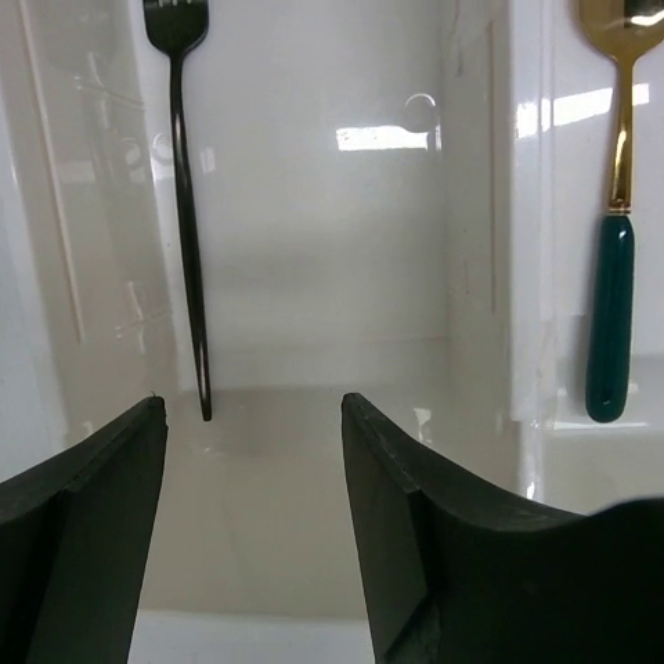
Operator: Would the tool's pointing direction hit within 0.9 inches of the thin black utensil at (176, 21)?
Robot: no
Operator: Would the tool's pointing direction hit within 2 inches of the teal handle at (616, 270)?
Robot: no
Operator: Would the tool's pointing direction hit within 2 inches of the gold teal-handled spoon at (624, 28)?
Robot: no
